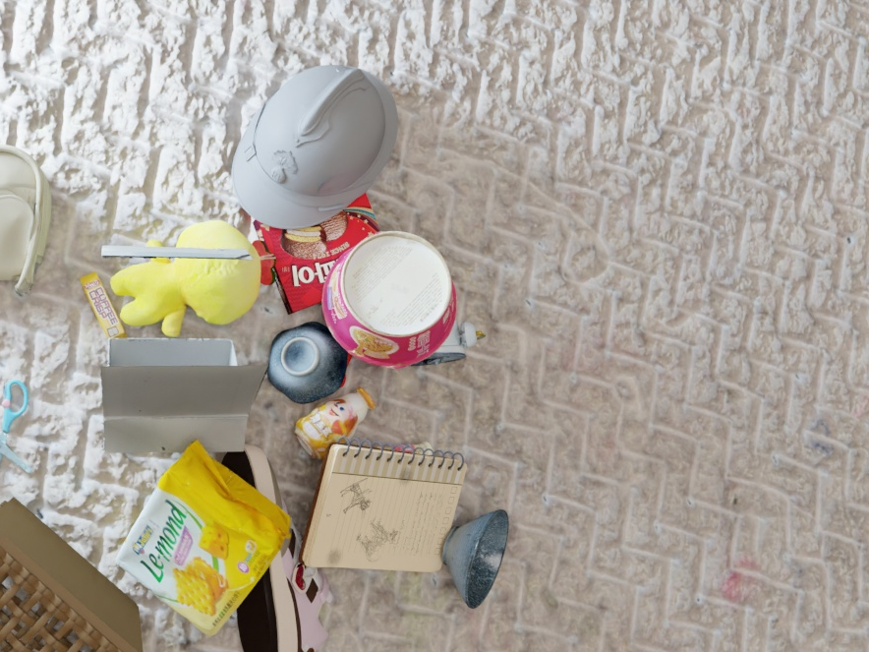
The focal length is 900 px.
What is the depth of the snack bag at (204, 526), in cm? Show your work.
Opposite edges: (246, 480), (156, 597)
Real size ≈ 17.5 cm
Size in pixels = √((246 - 156)² + (597 - 480)²) = 148 px
Depth = focal length × real size / size in pixels = 900 × 17.5 / 148 = 106.4 cm
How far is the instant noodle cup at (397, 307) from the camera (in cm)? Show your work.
Opposite edges: (388, 230), (389, 367)
Real size ≈ 17.3 cm
Size in pixels = √((389 - 388)² + (367 - 230)²) = 137 px
Depth = focal length × real size / size in pixels = 900 × 17.3 / 137 = 113.6 cm
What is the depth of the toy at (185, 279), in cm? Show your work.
Opposite edges: (110, 279), (260, 279)
Real size ≈ 19.1 cm
Size in pixels = 260 - 110 = 150 px
Depth = focal length × real size / size in pixels = 900 × 19.1 / 150 = 114.6 cm
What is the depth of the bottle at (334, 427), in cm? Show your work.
Opposite edges: (301, 446), (369, 394)
Real size ≈ 11.3 cm
Size in pixels = √((369 - 301)² + (446 - 394)²) = 86 px
Depth = focal length × real size / size in pixels = 900 × 11.3 / 86 = 118.3 cm
